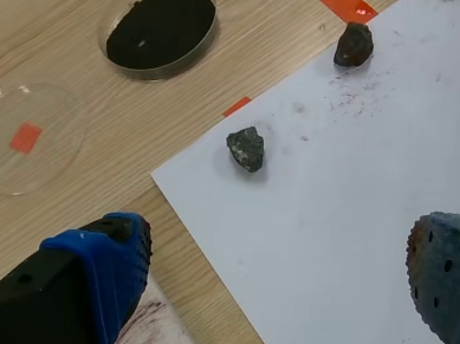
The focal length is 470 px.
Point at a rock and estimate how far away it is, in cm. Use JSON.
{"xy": [246, 144], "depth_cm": 27.1}
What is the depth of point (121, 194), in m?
0.299
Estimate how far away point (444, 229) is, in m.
0.105
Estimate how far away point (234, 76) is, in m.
0.313
